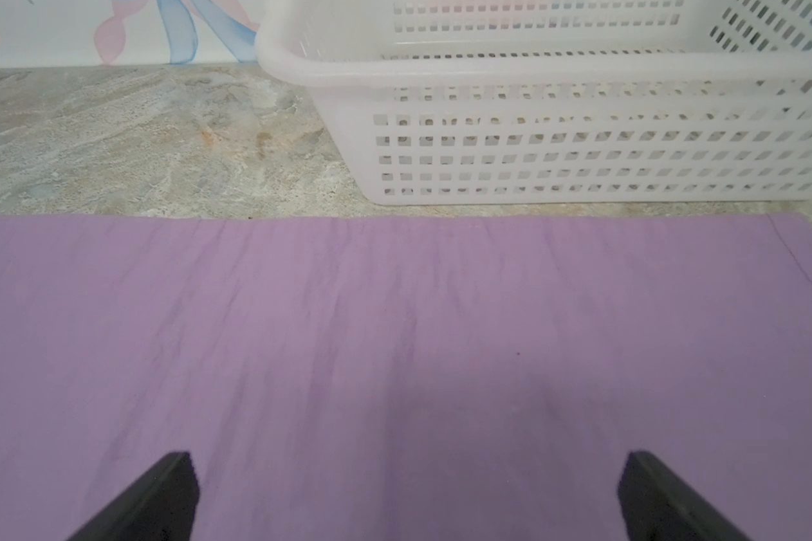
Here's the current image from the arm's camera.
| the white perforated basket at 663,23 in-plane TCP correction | 8.3 inches right, 2.7 inches up |
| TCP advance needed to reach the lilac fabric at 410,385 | 3.2 inches |
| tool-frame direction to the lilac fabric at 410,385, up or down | down |
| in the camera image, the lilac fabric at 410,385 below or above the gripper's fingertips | above |
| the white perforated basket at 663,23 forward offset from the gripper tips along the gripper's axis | 13.8 inches |
